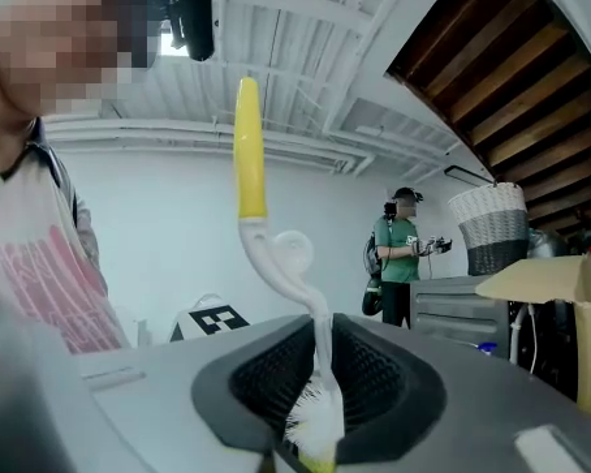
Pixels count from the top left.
camera proximity the point at column 292, row 125 vs the point at column 315, row 177: point at column 292, row 125
the point at column 414, row 184 depth value (m): 2.62
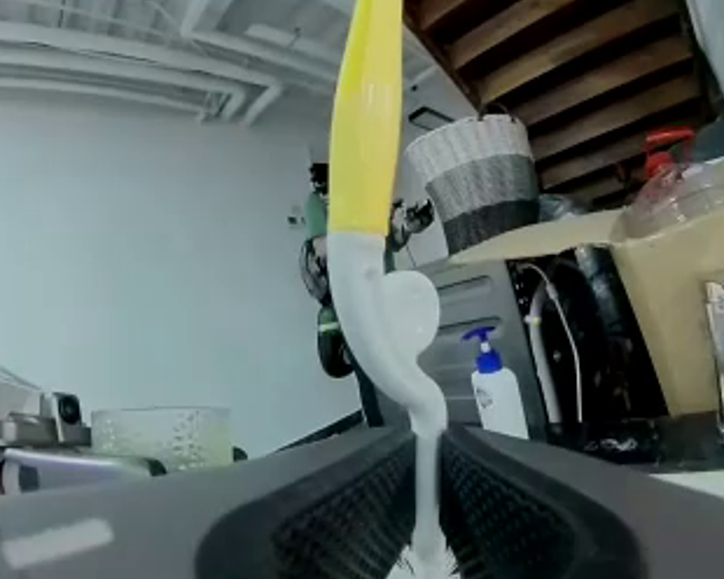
camera proximity the point at column 631, row 115 vs the point at column 311, row 50: point at column 631, row 115
the point at column 157, row 328 depth value (m): 1.82
